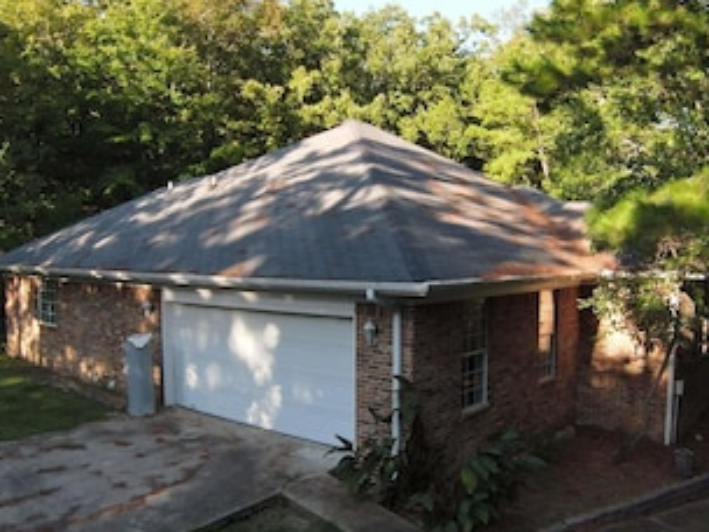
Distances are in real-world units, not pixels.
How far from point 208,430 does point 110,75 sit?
1830 cm

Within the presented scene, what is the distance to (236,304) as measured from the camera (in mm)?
10473

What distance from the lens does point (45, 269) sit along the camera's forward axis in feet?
46.1

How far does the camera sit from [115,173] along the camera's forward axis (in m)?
24.4

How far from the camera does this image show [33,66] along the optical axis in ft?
75.1

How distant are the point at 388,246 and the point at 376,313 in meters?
0.87

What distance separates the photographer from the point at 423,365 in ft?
27.9

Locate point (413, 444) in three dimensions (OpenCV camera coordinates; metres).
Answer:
(0.67, 1.97, 8.11)

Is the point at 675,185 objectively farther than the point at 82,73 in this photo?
No

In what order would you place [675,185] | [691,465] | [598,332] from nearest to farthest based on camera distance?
[675,185] < [691,465] < [598,332]

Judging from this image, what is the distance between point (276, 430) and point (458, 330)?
3018 mm

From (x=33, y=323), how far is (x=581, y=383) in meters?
11.6

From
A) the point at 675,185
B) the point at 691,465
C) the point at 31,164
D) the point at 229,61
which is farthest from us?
the point at 229,61

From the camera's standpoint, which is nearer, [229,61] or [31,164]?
[31,164]

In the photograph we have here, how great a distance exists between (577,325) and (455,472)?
4.10 metres

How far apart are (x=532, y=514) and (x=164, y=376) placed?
6276 mm

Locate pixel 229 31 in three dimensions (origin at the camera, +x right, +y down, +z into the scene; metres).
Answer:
(-4.63, -8.77, 27.11)

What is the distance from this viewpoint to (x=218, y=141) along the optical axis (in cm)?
2665

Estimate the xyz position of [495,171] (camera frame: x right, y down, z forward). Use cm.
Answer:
(465, -311, 2368)

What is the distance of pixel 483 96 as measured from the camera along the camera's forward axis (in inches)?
977

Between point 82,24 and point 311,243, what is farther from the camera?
point 82,24

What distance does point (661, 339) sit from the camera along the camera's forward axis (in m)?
10.4

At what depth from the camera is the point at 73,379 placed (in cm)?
1435
